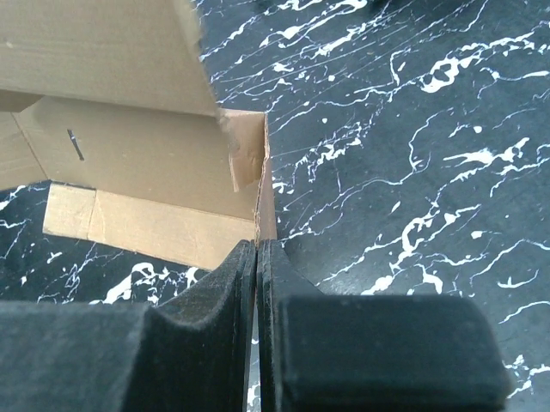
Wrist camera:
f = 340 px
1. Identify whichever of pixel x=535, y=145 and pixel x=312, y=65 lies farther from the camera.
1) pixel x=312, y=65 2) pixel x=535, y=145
1
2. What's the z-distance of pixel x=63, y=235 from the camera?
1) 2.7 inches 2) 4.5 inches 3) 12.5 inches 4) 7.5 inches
3
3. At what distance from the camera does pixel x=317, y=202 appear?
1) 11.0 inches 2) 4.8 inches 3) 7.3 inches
1
